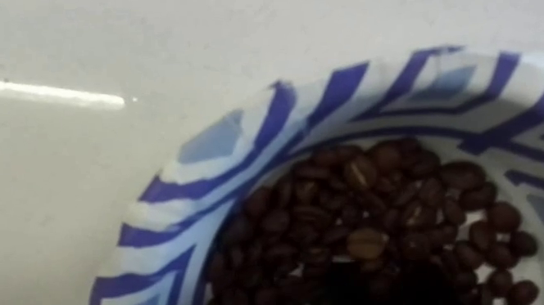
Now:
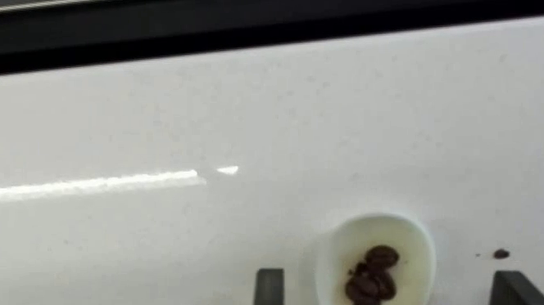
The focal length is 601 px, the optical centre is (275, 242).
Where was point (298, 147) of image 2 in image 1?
out of view
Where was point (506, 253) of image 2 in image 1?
out of view
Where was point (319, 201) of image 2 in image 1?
out of view
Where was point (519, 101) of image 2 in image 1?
out of view
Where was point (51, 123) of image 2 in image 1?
out of view
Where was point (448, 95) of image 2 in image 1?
out of view
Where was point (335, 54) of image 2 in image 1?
out of view
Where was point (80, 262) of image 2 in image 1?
out of view
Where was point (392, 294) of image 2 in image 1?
out of view
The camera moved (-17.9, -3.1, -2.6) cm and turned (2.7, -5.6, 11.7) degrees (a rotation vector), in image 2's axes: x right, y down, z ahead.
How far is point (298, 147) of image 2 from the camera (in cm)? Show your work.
Match in image 1: out of view, so can't triangulate
Depth by eye ≈ 18.1 cm
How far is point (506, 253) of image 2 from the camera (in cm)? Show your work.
Match in image 1: out of view, so can't triangulate
Depth by eye ≈ 19.0 cm
